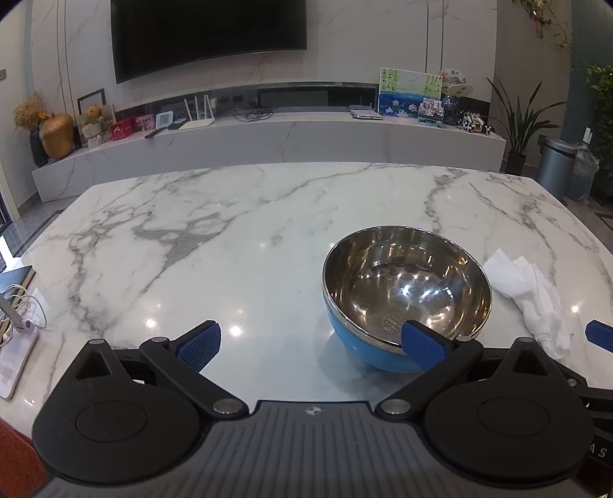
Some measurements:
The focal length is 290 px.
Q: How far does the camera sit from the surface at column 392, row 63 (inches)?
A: about 52.6 in
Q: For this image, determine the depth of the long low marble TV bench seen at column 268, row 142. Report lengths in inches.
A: about 55.9 in
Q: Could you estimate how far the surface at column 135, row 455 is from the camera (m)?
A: about 0.038 m
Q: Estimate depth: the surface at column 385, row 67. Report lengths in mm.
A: about 1356 mm
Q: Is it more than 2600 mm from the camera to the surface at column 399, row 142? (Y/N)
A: N
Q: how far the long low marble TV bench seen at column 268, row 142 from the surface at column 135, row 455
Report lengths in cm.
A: about 153.3 cm
